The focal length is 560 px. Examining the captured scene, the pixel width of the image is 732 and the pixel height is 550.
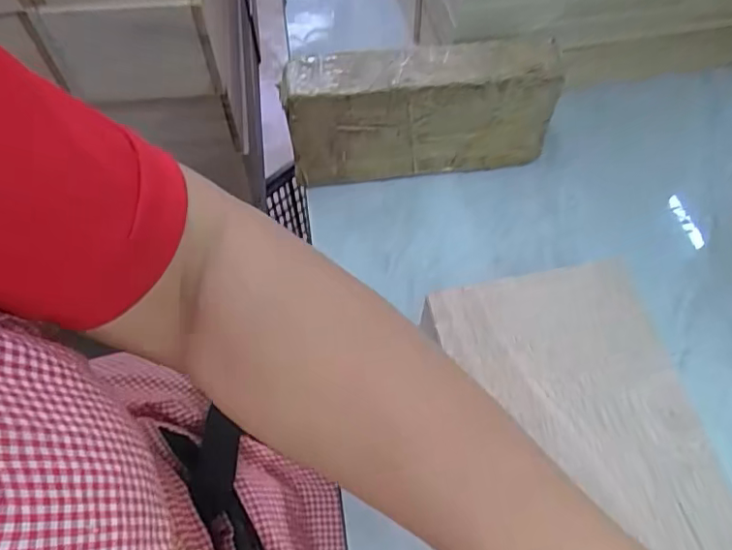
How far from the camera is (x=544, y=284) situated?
0.331m

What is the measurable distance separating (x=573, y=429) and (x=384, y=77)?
269 mm

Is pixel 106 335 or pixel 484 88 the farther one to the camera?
pixel 484 88

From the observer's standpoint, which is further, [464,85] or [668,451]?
[464,85]

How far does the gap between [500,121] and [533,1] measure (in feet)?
0.300

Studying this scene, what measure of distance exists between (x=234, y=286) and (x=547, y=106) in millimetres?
324

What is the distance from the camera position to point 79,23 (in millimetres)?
411

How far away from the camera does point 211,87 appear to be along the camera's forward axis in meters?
0.492

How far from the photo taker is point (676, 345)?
412 mm

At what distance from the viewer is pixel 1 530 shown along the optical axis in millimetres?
139

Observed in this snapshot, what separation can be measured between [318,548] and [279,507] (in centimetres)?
4.4

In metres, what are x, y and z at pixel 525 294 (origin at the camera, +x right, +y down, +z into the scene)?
(0.093, 0.012, 0.329)

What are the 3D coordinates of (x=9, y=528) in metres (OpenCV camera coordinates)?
(-0.089, 0.063, 0.140)

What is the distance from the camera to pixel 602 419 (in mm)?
299

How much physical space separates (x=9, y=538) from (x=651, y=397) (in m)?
0.297

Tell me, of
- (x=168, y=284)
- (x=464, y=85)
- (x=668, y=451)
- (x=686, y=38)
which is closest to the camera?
(x=168, y=284)

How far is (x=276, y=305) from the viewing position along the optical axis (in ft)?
0.705

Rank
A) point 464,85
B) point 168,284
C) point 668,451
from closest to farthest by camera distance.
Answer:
1. point 168,284
2. point 668,451
3. point 464,85

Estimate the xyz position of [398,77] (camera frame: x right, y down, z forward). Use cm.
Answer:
(2.4, -14.5, 41.1)

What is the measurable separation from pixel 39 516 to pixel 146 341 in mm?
78

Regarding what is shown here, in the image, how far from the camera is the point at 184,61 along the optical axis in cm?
46.2

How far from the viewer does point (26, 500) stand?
0.483 ft

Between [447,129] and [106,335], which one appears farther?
[447,129]
